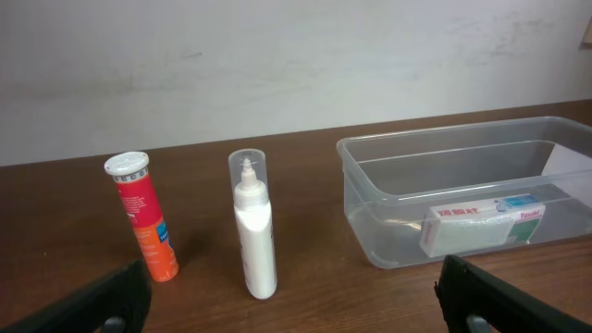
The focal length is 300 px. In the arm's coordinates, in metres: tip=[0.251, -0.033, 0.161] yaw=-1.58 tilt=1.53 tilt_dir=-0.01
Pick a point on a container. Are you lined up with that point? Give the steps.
Container: at (371, 200)
Going straight down, the gripper lands: below the image
Offset right in the image ≈ 0.066 m
Offset up in the image ≈ 0.154 m
Image right, in the arm's axes = (cos(yaw), sin(yaw)) = (cos(-1.58), sin(-1.58)) = (-0.009, -1.000)
Image up, in the arm's axes = (-sin(yaw), cos(yaw)) = (1.000, -0.009)
Move = offset right × image right + offset up × image up = 0.066 × (-0.009, -1.000) + 0.154 × (1.000, -0.009) = (0.153, -0.067) m
Target = tip + move = (0.251, -0.033) + (0.153, -0.067) = (0.404, -0.100) m
Length of the move = √(0.153² + (-0.067)²) = 0.167 m
Lined up (within 0.02 m)? 0.167 ≥ 0.02, so no
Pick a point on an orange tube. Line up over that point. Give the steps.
Orange tube: at (146, 217)
Going straight down, the gripper lands: below the image
Offset right in the image ≈ -0.139 m
Offset up in the image ≈ 0.151 m
Image right, in the arm's axes = (cos(yaw), sin(yaw)) = (cos(-1.58), sin(-1.58)) = (-0.009, -1.000)
Image up, in the arm's axes = (-sin(yaw), cos(yaw)) = (1.000, -0.009)
Move = offset right × image right + offset up × image up = -0.139 × (-0.009, -1.000) + 0.151 × (1.000, -0.009) = (0.152, 0.138) m
Target = tip + move = (0.251, -0.033) + (0.152, 0.138) = (0.403, 0.105) m
Length of the move = √(0.152² + 0.138²) = 0.205 m
Lined up already (within 0.02 m)? 0.205 ≥ 0.02, so no
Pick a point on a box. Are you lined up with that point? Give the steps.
Box: at (481, 225)
Going straight down, the gripper lands: below the image
Offset right in the image ≈ 0.182 m
Offset up in the image ≈ 0.166 m
Image right, in the arm's axes = (cos(yaw), sin(yaw)) = (cos(-1.58), sin(-1.58)) = (-0.009, -1.000)
Image up, in the arm's axes = (-sin(yaw), cos(yaw)) = (1.000, -0.009)
Move = offset right × image right + offset up × image up = 0.182 × (-0.009, -1.000) + 0.166 × (1.000, -0.009) = (0.164, -0.183) m
Target = tip + move = (0.251, -0.033) + (0.164, -0.183) = (0.415, -0.216) m
Length of the move = √(0.164² + (-0.183)²) = 0.246 m
Lined up (within 0.02 m)? 0.246 ≥ 0.02, so no
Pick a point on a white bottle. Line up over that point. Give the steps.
White bottle: at (254, 230)
Going straight down, the gripper lands: below the image
Offset right in the image ≈ -0.035 m
Offset up in the image ≈ 0.121 m
Image right, in the arm's axes = (cos(yaw), sin(yaw)) = (cos(-1.58), sin(-1.58)) = (-0.009, -1.000)
Image up, in the arm's axes = (-sin(yaw), cos(yaw)) = (1.000, -0.009)
Move = offset right × image right + offset up × image up = -0.035 × (-0.009, -1.000) + 0.121 × (1.000, -0.009) = (0.121, 0.034) m
Target = tip + move = (0.251, -0.033) + (0.121, 0.034) = (0.372, 0.001) m
Length of the move = √(0.121² + 0.034²) = 0.126 m
Lined up already (within 0.02 m)? 0.126 ≥ 0.02, so no
